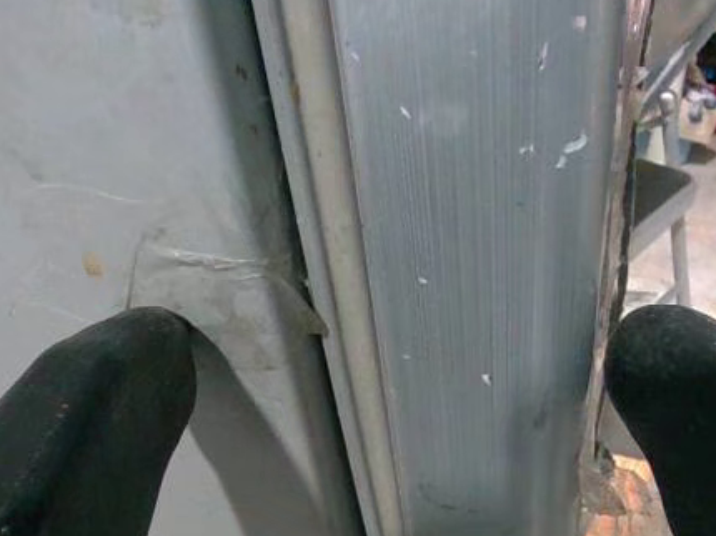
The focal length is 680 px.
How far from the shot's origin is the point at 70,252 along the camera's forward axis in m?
0.099

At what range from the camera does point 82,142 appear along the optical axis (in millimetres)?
88

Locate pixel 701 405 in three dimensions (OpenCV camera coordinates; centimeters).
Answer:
(4.1, 1.6, 7.8)

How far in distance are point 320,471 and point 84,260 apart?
0.050m

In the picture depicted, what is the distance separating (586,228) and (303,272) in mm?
38

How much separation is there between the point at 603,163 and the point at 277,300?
0.046 m

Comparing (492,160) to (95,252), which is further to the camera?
(95,252)

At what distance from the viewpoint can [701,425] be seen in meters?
0.078

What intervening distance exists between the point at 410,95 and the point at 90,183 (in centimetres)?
4.5

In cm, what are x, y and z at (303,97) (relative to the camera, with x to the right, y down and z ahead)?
(-0.6, -1.9, 7.8)

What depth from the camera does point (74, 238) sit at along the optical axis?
0.097 meters

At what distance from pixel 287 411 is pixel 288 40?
0.056 meters

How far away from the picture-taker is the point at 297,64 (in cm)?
7.7

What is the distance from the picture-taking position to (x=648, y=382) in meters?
0.090

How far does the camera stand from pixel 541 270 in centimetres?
8.4

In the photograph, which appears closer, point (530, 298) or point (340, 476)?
point (530, 298)

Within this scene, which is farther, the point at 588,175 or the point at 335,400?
the point at 335,400

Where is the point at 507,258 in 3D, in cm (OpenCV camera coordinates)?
(1.8, -0.1, 8.3)

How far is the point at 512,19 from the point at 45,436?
6.1 cm

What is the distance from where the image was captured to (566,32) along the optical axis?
70 mm

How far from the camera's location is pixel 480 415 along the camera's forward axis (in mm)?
97
